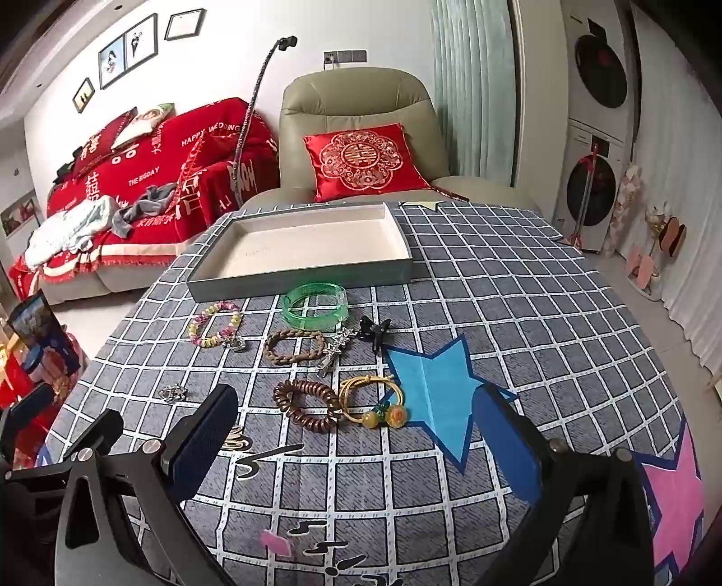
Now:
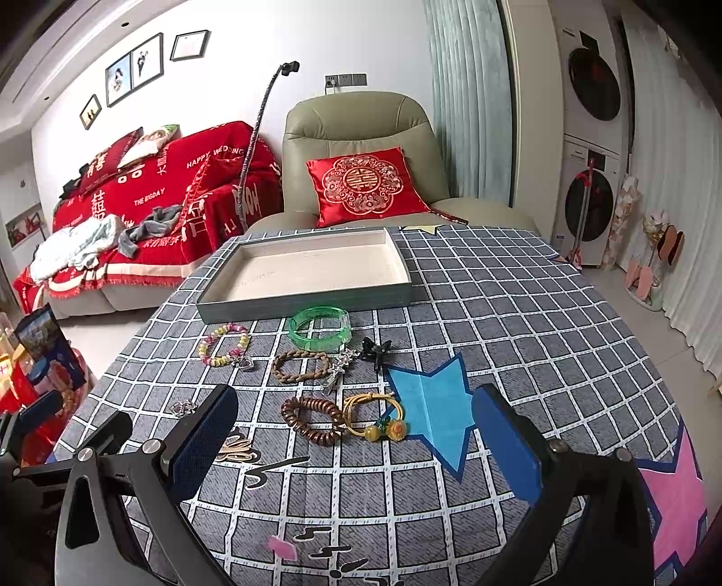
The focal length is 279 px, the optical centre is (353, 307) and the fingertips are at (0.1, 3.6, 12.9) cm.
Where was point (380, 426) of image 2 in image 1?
[379, 412]
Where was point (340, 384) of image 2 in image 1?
[336, 365]
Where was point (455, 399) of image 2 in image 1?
[458, 383]
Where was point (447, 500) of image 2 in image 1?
[449, 493]
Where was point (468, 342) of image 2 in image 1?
[471, 323]
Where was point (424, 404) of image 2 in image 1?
[425, 388]
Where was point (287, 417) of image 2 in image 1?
[280, 401]
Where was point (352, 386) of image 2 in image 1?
[349, 368]
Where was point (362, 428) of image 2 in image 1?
[359, 413]
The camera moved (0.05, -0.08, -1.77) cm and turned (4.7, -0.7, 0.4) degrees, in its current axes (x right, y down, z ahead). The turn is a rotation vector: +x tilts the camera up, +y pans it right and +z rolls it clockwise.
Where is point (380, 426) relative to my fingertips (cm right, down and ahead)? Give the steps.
Same point in image 1: (379, 412)
Lens distortion: too large to triangulate
Estimated depth ≈ 21.0 cm
Right of the camera ≈ 2.2 cm
Down from the camera ≈ 9.6 cm
Offset = (right, down, depth) - fingertips = (2.2, 9.6, 21.0) - (0.1, 3.6, 12.9) = (2.1, 6.0, 8.1) cm
Between the fingers? no
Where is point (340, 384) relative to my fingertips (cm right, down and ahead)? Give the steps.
Same point in image 1: (336, 365)
Lens distortion: small
With the camera's turn undone = (336, 365) rotated by (-4.7, 0.7, -0.4) degrees = (340, 389)
Parallax in y = 389 - 384 = 5 px, too small to triangulate
Estimated depth ≈ 26.3 cm
Right of the camera ≈ -1.3 cm
Down from the camera ≈ 7.4 cm
Offset = (right, down, depth) - fingertips = (-1.3, 7.4, 26.3) - (0.1, 3.6, 12.9) = (-1.4, 3.8, 13.4) cm
Between the fingers? no
